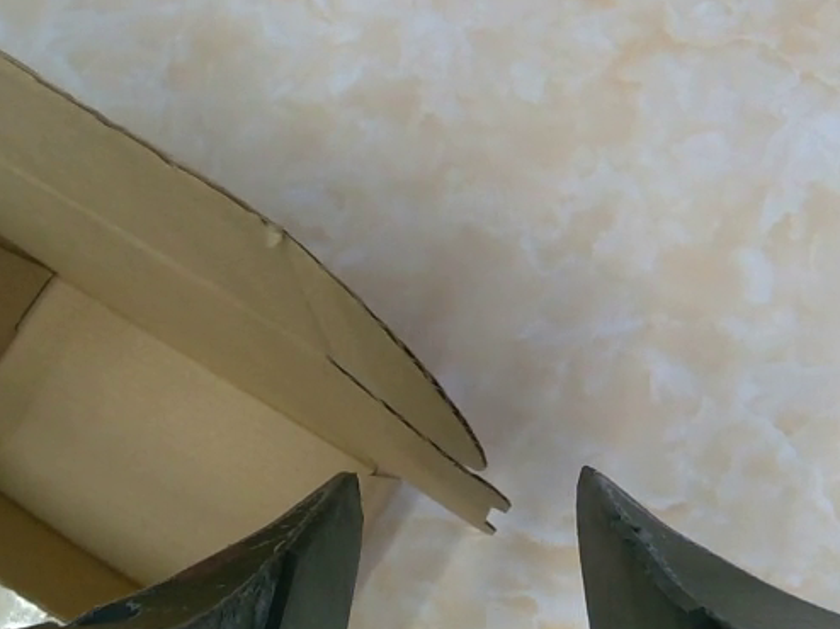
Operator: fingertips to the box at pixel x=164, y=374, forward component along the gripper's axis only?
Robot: The box at pixel x=164, y=374 lies ahead of the gripper tips, along the gripper axis, by 106 mm.
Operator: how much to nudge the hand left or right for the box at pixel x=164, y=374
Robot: To line the gripper up with the box at pixel x=164, y=374, it needs to move 131 mm left.
